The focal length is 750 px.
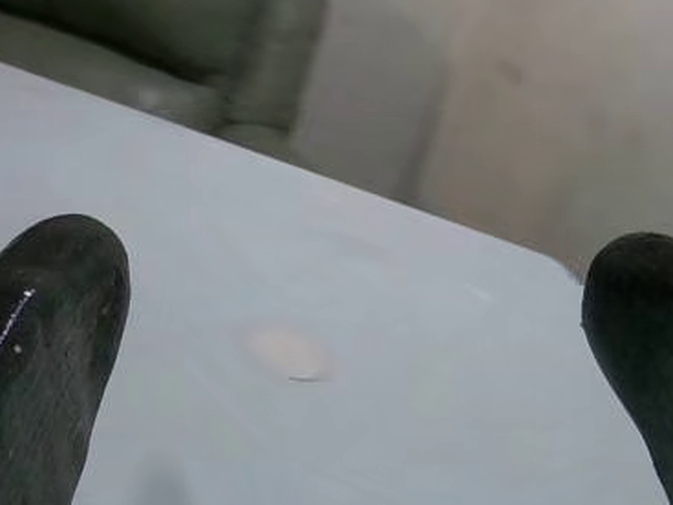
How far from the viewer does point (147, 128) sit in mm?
666

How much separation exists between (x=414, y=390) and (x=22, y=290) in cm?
34.3

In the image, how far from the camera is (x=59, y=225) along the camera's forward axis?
0.094 metres

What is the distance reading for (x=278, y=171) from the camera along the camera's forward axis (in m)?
0.698

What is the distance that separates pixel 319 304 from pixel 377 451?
0.445 ft

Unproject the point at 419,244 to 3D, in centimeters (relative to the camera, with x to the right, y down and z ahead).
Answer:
(7.4, -0.8, 66.7)

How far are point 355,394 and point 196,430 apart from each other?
0.337 ft

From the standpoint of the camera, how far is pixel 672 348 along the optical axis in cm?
8.5

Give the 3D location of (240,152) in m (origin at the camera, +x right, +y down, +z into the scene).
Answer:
(-0.090, -0.095, 0.700)

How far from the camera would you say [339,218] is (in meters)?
0.641

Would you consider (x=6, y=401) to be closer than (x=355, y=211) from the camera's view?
Yes

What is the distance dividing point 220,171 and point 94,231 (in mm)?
551

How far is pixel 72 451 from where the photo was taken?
8.3 cm

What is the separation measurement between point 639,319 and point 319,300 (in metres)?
0.374

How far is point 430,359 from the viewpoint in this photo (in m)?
0.448

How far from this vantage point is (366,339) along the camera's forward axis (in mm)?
439

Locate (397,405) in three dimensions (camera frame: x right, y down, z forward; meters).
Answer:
(0.031, 0.076, 0.382)

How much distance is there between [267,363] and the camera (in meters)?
0.366

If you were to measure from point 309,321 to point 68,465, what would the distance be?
0.348 meters
